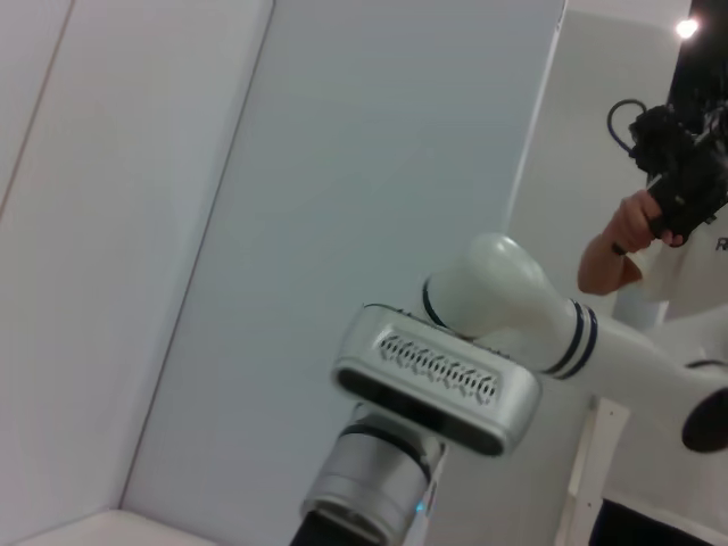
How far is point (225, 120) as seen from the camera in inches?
37.59

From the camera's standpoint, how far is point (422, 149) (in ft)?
3.10

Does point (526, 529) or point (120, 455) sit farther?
point (526, 529)

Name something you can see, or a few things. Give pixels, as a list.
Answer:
- person (636, 223)

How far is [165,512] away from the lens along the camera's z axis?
3.028 feet

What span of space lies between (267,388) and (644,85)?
1.48 metres

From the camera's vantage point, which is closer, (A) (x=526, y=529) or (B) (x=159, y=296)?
(B) (x=159, y=296)

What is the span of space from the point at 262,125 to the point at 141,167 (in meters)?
0.24

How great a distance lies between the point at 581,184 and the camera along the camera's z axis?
1.91m

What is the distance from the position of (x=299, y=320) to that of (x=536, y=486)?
126.9cm

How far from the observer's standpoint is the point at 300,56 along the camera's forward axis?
0.98 m

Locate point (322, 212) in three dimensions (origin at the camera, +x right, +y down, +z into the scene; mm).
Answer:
(-48, -89, 956)

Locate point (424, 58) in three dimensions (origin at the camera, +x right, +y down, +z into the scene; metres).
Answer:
(0.094, -0.300, 0.958)

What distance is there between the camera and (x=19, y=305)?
64.2 cm

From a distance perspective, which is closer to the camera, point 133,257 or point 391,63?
point 133,257

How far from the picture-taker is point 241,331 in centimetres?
95.1

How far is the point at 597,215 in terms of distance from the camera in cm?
189.6

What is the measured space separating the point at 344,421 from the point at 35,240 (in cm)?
45.1
